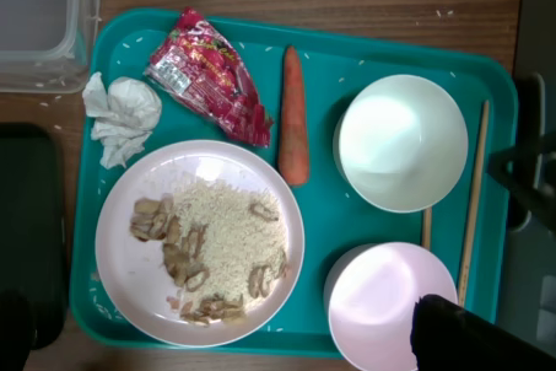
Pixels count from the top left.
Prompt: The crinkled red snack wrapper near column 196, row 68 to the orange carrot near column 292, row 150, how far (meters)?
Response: 0.112 meters

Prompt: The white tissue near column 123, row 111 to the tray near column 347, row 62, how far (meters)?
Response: 0.219 meters

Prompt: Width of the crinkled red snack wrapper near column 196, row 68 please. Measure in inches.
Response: 2.4 inches

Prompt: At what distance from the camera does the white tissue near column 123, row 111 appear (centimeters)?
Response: 33.3 centimeters

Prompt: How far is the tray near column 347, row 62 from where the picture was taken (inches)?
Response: 15.2 inches

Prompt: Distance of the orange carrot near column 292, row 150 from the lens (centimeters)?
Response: 35.6 centimeters

